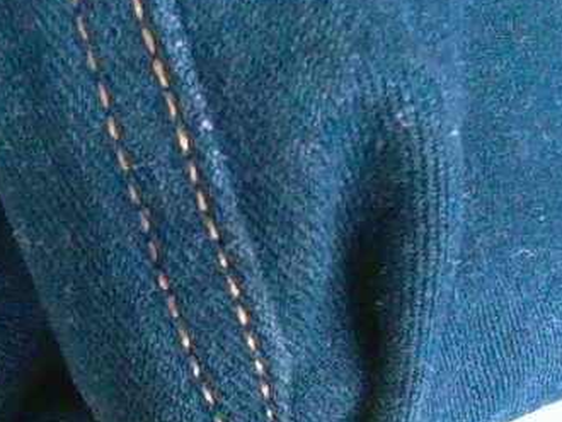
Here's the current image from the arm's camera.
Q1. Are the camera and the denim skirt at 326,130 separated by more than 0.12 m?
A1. no

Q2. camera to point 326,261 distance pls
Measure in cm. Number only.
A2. 8.6

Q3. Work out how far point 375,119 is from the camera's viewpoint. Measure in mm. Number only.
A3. 86

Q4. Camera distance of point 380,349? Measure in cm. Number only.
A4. 10.1

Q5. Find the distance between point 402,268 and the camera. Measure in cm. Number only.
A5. 9.5

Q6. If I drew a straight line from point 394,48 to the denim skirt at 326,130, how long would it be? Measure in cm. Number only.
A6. 1.5

